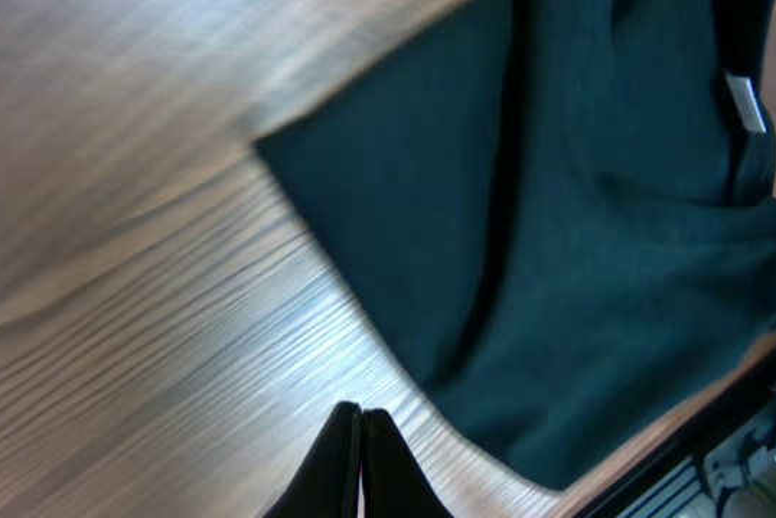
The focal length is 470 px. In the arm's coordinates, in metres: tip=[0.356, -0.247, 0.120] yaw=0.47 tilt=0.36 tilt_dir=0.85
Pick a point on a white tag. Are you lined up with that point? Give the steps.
White tag: pixel (740, 84)
Going straight down, the gripper lands at: (269, 246)
Gap right in the image: about 0.245 m
Gap up in the image: about 0.074 m
Image right, in the arm's axes = (cos(yaw), sin(yaw)) = (cos(0.47), sin(0.47)) = (0.892, 0.453)
Image up, in the arm's axes = (-sin(yaw), cos(yaw)) = (-0.453, 0.892)
Move = gap right * image right + gap up * image up = 0.245 * (0.892, 0.453) + 0.074 * (-0.453, 0.892) = (0.185, 0.177) m
New position = tip + move = (0.356, -0.247) + (0.185, 0.177) = (0.541, -0.070) m
Distance to move = sqrt(0.185^2 + 0.177^2) = 0.256 m
Lined up (within 0.02 m)? 0.256 >= 0.02, so no
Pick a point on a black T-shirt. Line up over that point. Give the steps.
Black T-shirt: pixel (525, 179)
Going straight down, the gripper lands at: (269, 246)
Gap right in the image: about 0.122 m
Gap up in the image: about 0.027 m
Image right, in the arm's axes = (cos(yaw), sin(yaw)) = (cos(0.47), sin(0.47)) = (0.892, 0.453)
Image up, in the arm's axes = (-sin(yaw), cos(yaw)) = (-0.453, 0.892)
Move = gap right * image right + gap up * image up = 0.122 * (0.892, 0.453) + 0.027 * (-0.453, 0.892) = (0.097, 0.079) m
New position = tip + move = (0.356, -0.247) + (0.097, 0.079) = (0.453, -0.168) m
Distance to move = sqrt(0.097^2 + 0.079^2) = 0.125 m
Lined up before moving (within 0.02 m)? 0.125 >= 0.02, so no
